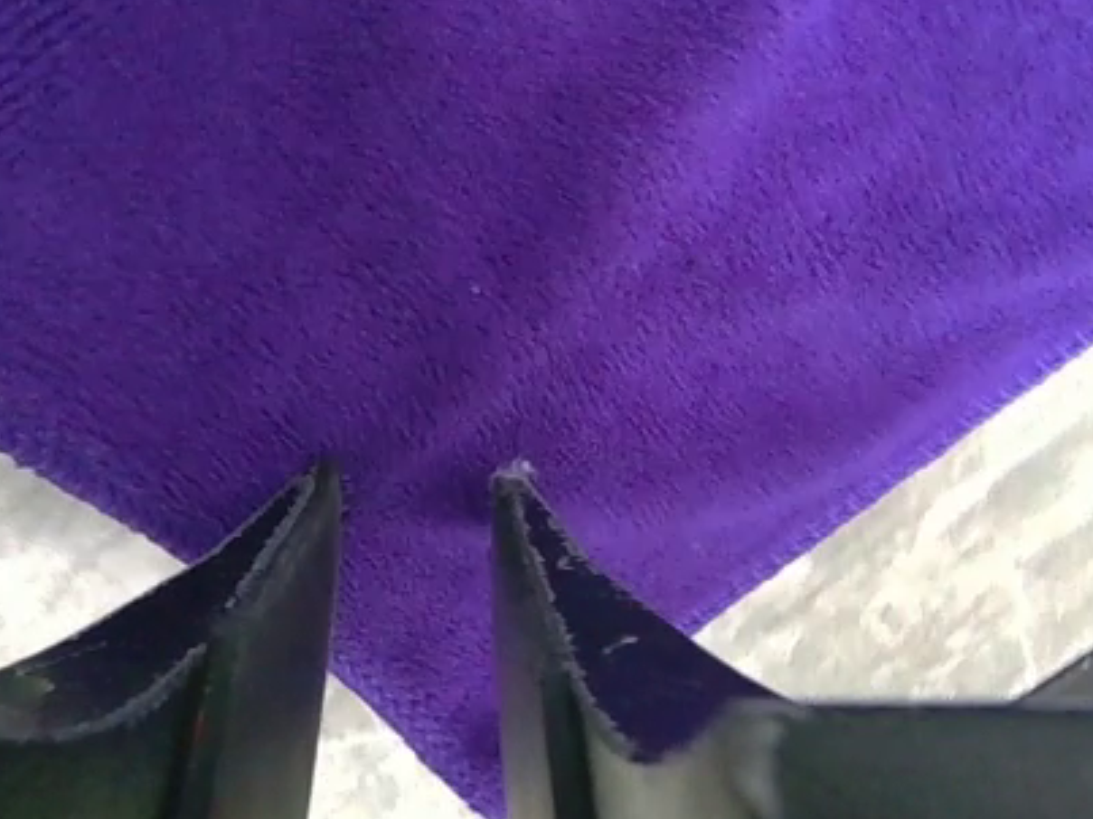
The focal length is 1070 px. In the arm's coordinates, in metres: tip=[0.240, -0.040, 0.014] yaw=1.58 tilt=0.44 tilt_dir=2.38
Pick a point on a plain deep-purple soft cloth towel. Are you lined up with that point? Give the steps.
Plain deep-purple soft cloth towel: at (660, 107)
Where the gripper would land: (409, 489)
Gap right in the picture ~ 0.032 m
Gap up in the picture ~ 0.053 m
Picture right, in the arm's axes = (cos(yaw), sin(yaw)) = (cos(1.58), sin(1.58)) = (-0.009, 1.000)
Picture up, in the arm's axes = (-sin(yaw), cos(yaw)) = (-1.000, -0.009)
Move = gap right * picture right + gap up * picture up = 0.032 * (-0.009, 1.000) + 0.053 * (-1.000, -0.009) = (-0.053, 0.032) m
New position = tip + move = (0.240, -0.040) + (-0.053, 0.032) = (0.187, -0.008) m
Length of the move = sqrt((-0.053)**2 + 0.032**2) = 0.062 m
Lined up (within 0.02 m)? 0.062 >= 0.02, so no
